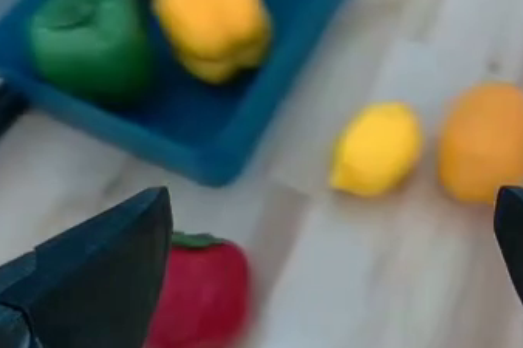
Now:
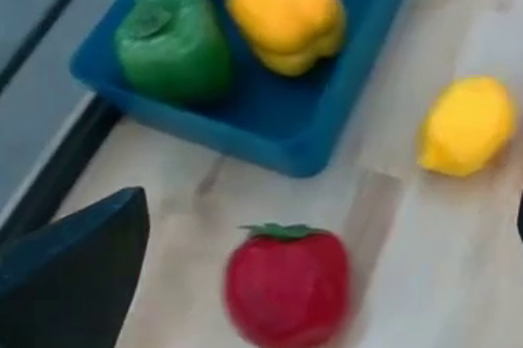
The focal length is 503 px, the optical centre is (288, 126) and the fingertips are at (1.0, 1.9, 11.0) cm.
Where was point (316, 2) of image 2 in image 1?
[244, 13]
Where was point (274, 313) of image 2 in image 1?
[170, 323]
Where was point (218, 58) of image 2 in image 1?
[139, 57]
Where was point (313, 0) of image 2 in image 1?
[241, 11]
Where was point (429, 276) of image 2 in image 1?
[328, 291]
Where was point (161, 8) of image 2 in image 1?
out of view
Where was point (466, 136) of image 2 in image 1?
[375, 160]
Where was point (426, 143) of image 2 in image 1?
[337, 162]
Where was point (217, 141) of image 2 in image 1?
[128, 142]
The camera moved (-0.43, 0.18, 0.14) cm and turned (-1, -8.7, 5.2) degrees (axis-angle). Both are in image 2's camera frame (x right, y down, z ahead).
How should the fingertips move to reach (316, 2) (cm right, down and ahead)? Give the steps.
Same point in image 1: (244, 13)
Lens distortion: small
Corrected for the turn = (244, 13) rotated by (1, 8.7, -5.2) degrees = (310, 5)
Parallax in x = 310 - 316 = -6 px, too small to triangulate
Estimated depth ≈ 32.5 cm
Right of the camera = (x - centre x) × depth / focal length = (316 - 288) × 32.5 / 503 = 1.8 cm
Down from the camera = (y - centre y) × depth / focal length = (2 - 126) × 32.5 / 503 = -8.0 cm
From the fingertips = (right, down, depth) - fingertips = (1.8, -8.0, 32.5) - (1.0, 1.9, 11.0) = (0.8, -9.9, 21.5) cm
Between the fingers? no
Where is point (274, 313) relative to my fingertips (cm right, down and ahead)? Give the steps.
Same point in image 1: (170, 323)
Lens distortion: small
Corrected for the turn = (170, 323) rotated by (1, 8.7, -5.2) degrees = (266, 315)
Parallax in x = 266 - 274 = -8 px, too small to triangulate
Estimated depth ≈ 23.4 cm
Right of the camera = (x - centre x) × depth / focal length = (274 - 288) × 23.4 / 503 = -0.7 cm
Down from the camera = (y - centre y) × depth / focal length = (313 - 126) × 23.4 / 503 = 8.7 cm
From the fingertips = (right, down, depth) - fingertips = (-0.7, 8.7, 23.4) - (1.0, 1.9, 11.0) = (-1.7, 6.8, 12.4) cm
Between the fingers? no
